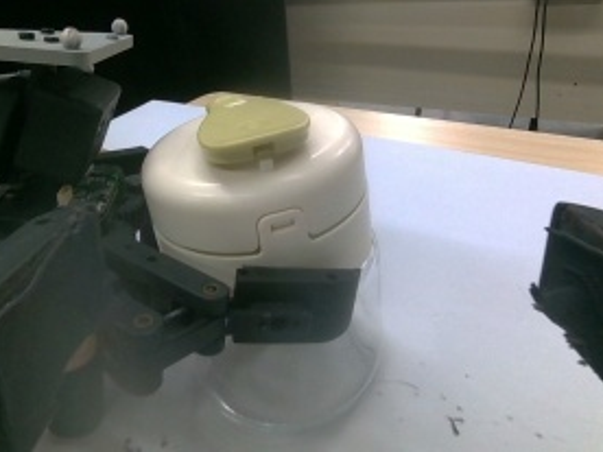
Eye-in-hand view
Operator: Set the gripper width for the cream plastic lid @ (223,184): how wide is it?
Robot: Approximately 7.2 centimeters
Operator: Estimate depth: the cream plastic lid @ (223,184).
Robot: Approximately 13.9 centimeters
